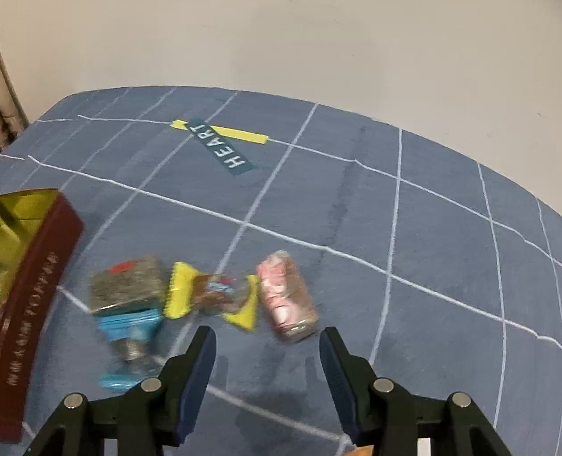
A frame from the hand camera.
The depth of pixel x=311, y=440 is 0.124 metres.
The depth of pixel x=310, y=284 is 0.192 metres.
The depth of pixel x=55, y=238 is 0.177 metres.
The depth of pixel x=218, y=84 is 0.401 metres.
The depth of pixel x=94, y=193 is 0.250 metres.
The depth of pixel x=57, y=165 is 0.295 metres.
